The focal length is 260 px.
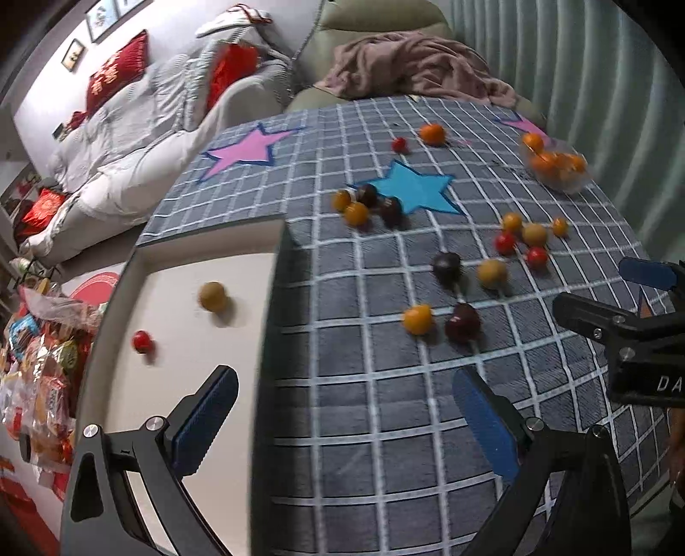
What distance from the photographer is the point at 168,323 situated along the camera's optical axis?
214 mm

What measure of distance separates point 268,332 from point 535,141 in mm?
413

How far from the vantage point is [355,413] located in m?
0.160

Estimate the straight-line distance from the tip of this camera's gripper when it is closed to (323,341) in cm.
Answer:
6.3

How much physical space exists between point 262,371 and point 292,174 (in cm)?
27.6

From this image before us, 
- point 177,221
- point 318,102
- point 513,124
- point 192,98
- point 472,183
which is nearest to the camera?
point 472,183

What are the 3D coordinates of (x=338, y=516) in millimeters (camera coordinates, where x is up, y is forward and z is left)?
(-141, 121, 4)

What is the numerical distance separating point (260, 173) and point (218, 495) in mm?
390

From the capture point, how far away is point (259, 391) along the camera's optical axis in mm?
143

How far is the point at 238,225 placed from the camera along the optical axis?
238 mm

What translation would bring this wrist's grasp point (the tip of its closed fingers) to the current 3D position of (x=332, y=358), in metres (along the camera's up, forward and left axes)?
(-0.012, 0.053, 0.009)

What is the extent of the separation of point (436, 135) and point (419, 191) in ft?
0.441

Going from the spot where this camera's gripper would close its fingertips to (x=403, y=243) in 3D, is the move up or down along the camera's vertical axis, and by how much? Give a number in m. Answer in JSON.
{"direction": "up", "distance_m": 0.079}

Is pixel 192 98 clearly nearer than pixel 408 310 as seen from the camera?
No

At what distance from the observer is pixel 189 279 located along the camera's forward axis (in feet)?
0.794

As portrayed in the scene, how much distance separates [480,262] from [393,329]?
0.339 ft

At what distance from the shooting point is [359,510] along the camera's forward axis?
4.85 inches

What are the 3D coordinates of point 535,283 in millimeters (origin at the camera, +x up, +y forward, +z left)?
(8, 194, -172)

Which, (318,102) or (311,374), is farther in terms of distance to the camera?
(318,102)

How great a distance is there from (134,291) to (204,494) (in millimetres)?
237

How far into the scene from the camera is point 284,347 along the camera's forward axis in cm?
19.2

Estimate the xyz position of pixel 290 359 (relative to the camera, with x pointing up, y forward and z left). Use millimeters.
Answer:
(-49, 187, 40)

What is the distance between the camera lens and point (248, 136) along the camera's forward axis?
0.458 metres

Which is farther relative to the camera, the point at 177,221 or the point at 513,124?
the point at 513,124

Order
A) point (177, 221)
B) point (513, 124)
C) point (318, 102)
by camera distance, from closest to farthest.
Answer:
point (177, 221) < point (513, 124) < point (318, 102)

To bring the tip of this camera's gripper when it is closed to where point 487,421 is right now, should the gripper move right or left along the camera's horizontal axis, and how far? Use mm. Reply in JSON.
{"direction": "right", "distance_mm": 50}

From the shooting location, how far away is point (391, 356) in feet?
0.588
